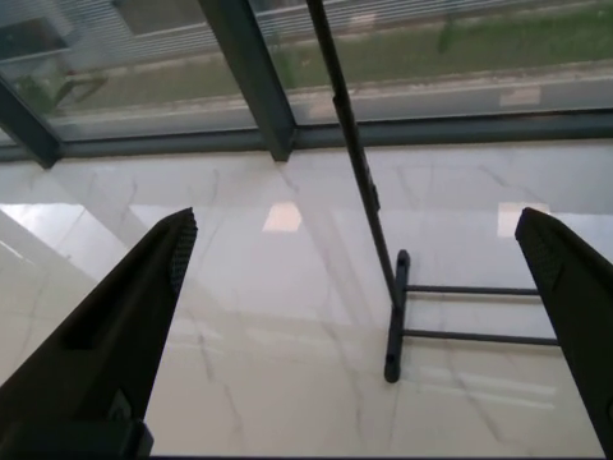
Checking: how far is the spot at pixel (271, 344) from my camera right now? approx. 1.25 meters
How far off is the spot at pixel (113, 65) from whoever took this picture? approx. 1.82 meters
What's the depth of the spot at pixel (336, 355) in this frame? approx. 1.17 meters
What is the distance between the camera and the spot at pixel (202, 125)? approx. 1.96 meters
closest to cam between the spot at pixel (447, 283) and the spot at pixel (493, 101)? the spot at pixel (447, 283)
